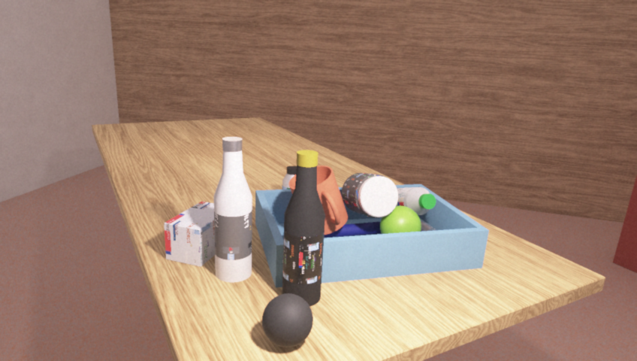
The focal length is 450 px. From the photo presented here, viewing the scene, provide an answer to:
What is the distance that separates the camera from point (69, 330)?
1.856 meters

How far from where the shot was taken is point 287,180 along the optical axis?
1.010 meters

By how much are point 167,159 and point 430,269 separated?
3.031 feet

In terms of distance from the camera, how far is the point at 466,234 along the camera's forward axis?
0.789 metres

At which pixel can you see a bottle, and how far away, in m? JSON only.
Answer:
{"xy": [304, 233], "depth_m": 0.638}

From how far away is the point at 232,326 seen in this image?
2.049 ft

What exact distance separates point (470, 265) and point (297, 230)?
1.183 feet

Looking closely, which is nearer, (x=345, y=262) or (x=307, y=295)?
(x=307, y=295)

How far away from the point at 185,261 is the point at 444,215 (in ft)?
1.672

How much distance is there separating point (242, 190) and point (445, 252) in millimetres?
369

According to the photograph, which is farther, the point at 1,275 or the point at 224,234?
the point at 1,275

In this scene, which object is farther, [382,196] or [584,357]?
[584,357]

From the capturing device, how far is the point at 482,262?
818mm

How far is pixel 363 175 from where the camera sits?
34.37 inches

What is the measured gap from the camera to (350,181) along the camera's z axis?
2.948ft

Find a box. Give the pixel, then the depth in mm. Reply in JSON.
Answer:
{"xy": [191, 235], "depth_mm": 762}

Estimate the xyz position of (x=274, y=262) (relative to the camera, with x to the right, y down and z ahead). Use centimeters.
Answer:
(-7.1, 13.2, 72.6)

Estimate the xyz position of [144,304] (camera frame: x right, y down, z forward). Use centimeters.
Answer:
(-79.1, 56.6, 205.2)

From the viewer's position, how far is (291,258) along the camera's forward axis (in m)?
0.656
